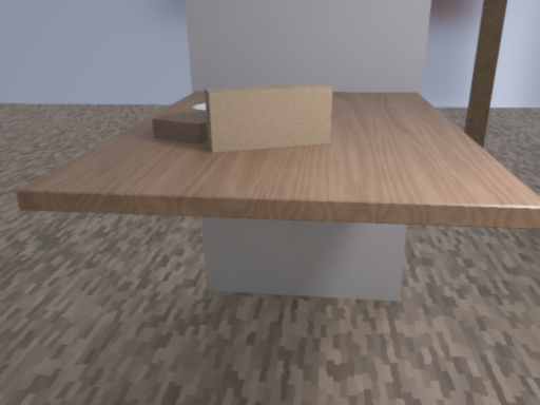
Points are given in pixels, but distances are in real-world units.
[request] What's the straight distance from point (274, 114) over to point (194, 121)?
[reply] 15.6 cm.
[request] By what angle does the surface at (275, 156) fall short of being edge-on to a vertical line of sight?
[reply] 90 deg.
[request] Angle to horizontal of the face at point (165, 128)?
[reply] 90 deg.
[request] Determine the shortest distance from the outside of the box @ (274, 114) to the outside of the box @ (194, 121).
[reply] 1.3 cm.
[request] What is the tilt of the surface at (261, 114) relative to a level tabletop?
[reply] 90 deg.
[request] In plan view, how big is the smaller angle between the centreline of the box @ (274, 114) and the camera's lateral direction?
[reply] 14 deg.
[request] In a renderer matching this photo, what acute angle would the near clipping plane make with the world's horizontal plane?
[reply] 68 deg.
